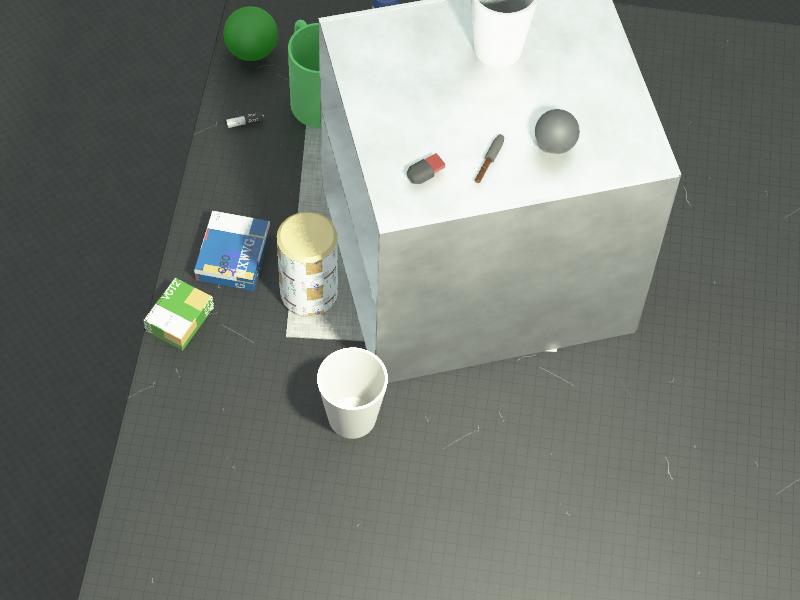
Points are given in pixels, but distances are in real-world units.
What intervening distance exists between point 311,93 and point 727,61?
1.753 feet

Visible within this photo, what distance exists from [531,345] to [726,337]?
0.23 m

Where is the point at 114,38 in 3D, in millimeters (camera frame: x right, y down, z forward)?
(-499, -457, 3061)

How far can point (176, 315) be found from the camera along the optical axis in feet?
6.42

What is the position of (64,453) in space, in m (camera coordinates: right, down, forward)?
(-0.507, 0.232, 2.647)

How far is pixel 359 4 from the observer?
87.78 inches

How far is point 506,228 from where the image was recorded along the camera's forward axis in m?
1.73

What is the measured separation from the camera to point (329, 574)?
1.83m

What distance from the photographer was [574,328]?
6.379 feet

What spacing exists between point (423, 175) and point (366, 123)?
92mm

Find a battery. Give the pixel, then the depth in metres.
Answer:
(244, 119), 2.119 metres

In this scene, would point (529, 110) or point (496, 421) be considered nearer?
point (529, 110)

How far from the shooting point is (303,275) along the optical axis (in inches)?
75.17

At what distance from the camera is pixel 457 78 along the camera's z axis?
178.1 cm

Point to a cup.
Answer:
(352, 388)

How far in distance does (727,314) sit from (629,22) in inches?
17.24

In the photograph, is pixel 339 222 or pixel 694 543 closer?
pixel 694 543

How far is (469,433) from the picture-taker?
1919 millimetres

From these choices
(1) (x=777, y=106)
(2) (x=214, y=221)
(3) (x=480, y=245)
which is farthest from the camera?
(1) (x=777, y=106)
